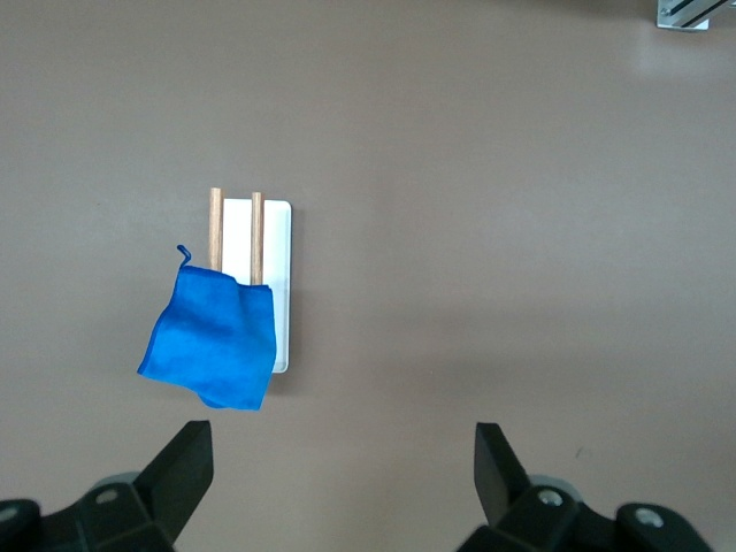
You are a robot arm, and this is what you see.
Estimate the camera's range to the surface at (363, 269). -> 0.642 m
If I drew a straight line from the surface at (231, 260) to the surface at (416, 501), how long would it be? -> 0.449 m
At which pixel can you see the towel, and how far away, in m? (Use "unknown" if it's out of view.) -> (213, 339), 0.470 m
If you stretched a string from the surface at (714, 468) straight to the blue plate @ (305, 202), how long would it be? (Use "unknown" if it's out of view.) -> unknown
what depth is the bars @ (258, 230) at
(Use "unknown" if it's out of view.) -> 0.525 m
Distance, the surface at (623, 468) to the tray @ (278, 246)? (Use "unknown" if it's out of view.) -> 0.631 m
